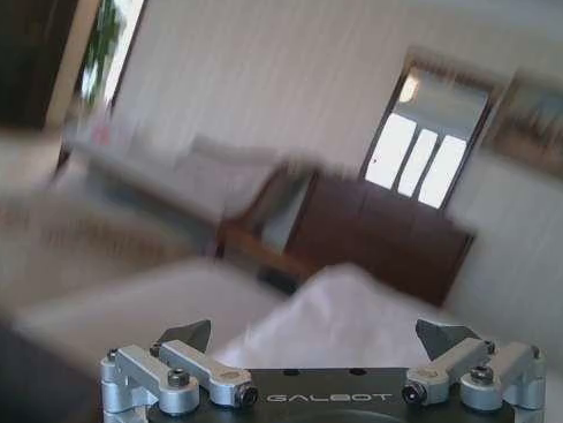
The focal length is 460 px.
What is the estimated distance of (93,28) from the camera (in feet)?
16.136

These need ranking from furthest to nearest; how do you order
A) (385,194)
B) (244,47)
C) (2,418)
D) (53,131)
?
(53,131)
(244,47)
(385,194)
(2,418)

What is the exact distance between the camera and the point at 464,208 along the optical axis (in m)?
3.359

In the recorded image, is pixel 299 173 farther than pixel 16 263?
Yes

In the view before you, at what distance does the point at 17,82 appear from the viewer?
4.213 meters

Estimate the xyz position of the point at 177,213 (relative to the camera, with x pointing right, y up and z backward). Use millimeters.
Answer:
(-883, -20, -3892)

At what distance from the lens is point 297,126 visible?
3726mm

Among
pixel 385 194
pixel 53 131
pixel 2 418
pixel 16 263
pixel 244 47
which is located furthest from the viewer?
pixel 53 131

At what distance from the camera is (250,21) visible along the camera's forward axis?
380.4 centimetres

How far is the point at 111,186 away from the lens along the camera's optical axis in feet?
12.866

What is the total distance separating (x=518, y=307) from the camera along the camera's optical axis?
326.7 cm

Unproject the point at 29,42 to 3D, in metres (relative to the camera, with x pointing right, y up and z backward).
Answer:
(-2.269, 1.523, -4.143)

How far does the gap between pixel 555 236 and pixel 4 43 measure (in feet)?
15.443

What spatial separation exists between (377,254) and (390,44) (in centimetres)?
161.8

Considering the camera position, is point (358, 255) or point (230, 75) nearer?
point (358, 255)

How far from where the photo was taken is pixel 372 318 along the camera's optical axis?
1.278 metres

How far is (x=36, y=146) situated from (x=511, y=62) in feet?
13.170

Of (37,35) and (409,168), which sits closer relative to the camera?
(409,168)

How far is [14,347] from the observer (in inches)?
23.10

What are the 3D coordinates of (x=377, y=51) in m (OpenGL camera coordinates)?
(0.735, 1.231, -3.502)

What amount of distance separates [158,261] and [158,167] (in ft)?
3.134

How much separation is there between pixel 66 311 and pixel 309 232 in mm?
2269

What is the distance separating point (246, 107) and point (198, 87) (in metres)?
0.490
